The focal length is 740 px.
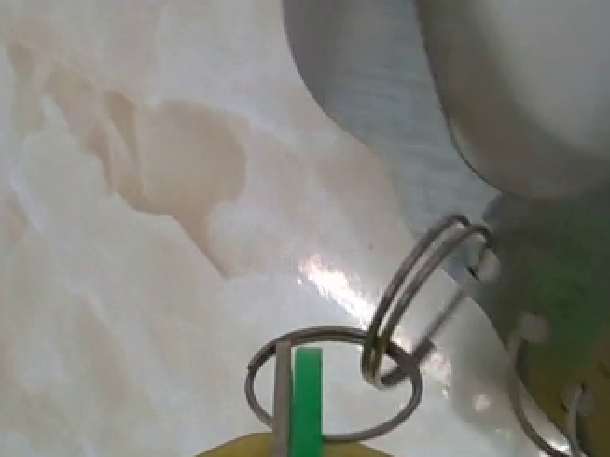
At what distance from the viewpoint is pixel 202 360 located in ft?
0.475

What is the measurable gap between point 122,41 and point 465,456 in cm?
9.9

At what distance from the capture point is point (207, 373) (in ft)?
0.473

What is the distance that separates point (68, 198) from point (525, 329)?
0.105 metres

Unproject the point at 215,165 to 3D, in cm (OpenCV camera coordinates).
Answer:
(-1.6, -1.2, 13.4)

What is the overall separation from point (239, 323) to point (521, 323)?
5.4 centimetres

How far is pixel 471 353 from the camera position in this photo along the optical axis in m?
0.109

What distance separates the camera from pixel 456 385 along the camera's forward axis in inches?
4.40

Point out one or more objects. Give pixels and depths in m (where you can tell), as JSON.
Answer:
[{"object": "keys", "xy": [306, 415], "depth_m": 0.066}, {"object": "keyring", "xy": [443, 275]}]

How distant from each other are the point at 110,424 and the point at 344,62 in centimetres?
10.0

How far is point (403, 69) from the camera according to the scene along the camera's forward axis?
4.27 inches

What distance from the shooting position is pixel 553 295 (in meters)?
0.101

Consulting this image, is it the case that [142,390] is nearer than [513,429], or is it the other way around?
[513,429]

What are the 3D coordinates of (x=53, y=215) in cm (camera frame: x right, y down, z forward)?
(-5.8, -0.3, 16.7)

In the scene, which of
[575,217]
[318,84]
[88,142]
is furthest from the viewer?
[88,142]

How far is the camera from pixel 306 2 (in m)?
0.117

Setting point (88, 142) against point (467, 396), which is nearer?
point (467, 396)

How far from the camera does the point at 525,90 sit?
98mm
